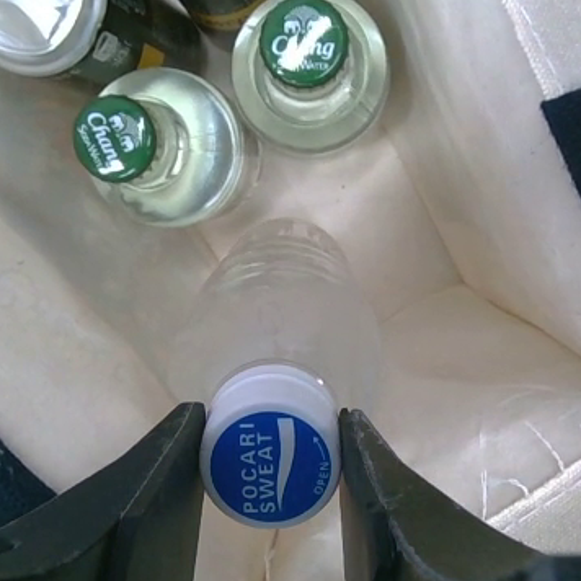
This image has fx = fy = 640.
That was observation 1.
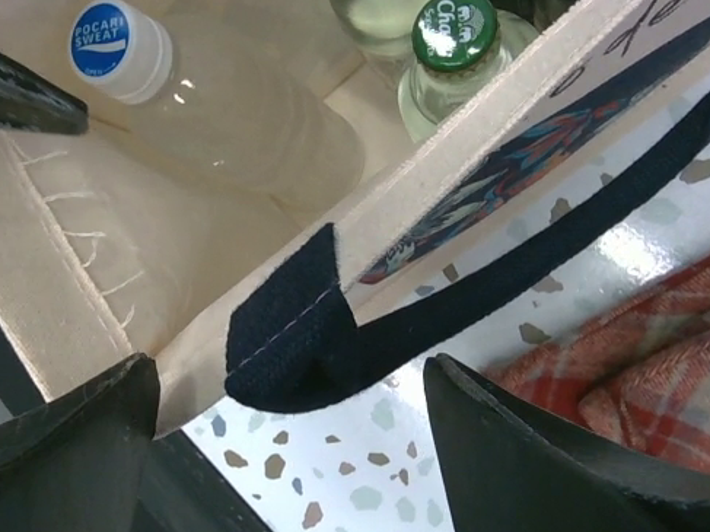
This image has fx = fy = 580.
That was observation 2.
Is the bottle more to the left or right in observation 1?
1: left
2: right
1
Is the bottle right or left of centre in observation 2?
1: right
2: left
2
